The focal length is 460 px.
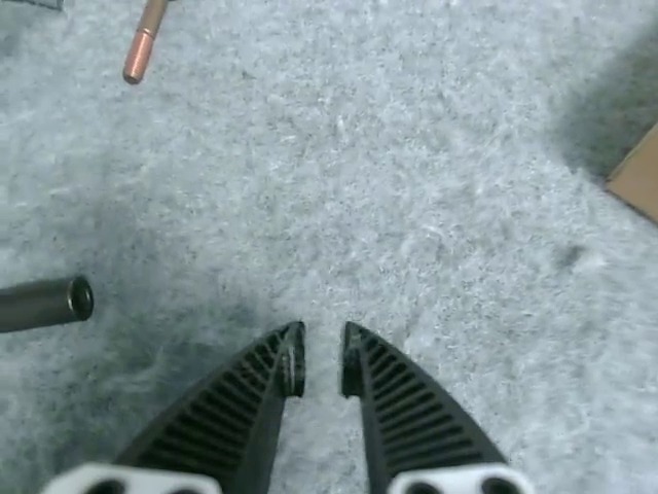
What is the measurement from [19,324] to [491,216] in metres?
0.20

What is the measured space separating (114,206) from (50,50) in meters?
0.12

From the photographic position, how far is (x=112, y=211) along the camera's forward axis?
0.695 ft

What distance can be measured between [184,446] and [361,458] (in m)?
0.10

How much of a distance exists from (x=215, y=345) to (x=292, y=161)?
92 mm

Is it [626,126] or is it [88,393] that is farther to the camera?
[626,126]

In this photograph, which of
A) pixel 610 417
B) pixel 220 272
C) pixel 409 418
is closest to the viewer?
pixel 409 418

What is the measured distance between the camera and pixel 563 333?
0.599 ft

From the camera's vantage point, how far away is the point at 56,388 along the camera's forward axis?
17.9cm

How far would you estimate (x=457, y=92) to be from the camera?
238 millimetres

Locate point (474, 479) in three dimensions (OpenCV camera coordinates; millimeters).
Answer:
(21, 37, 74)

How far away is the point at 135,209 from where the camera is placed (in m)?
0.21

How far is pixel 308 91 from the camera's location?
24.1cm

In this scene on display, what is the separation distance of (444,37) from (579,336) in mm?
170

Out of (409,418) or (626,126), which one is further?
(626,126)

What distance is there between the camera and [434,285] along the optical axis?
0.19 metres

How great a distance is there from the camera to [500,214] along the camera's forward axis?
0.21 metres

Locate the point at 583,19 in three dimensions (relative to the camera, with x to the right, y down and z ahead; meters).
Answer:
(0.135, -0.128, 0.259)

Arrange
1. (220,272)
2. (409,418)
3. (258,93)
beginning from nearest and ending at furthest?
(409,418)
(220,272)
(258,93)

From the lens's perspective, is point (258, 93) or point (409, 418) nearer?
point (409, 418)

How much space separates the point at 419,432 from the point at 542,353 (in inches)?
4.33

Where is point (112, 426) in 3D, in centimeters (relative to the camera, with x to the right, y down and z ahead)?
(-8.5, 6.6, 17.3)

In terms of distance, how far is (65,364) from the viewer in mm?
182
